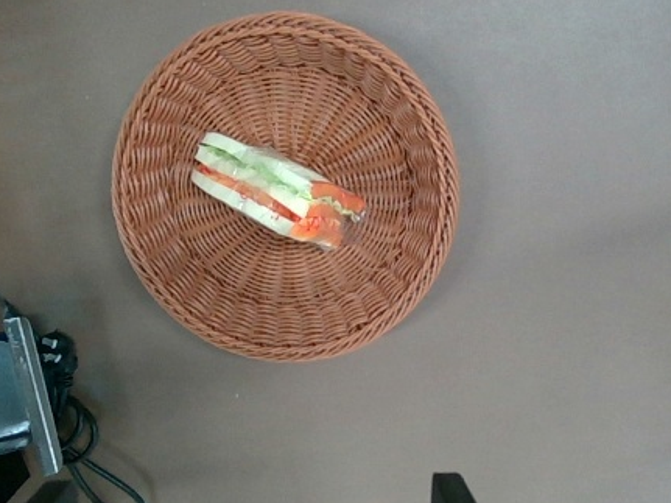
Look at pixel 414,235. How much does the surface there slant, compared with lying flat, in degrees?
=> roughly 54 degrees
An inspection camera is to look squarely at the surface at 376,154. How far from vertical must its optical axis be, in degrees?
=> roughly 4 degrees
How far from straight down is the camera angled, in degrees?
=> roughly 13 degrees
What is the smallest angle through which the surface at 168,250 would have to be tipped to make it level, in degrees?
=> roughly 54 degrees
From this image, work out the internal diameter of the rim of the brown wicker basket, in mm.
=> roughly 275 mm
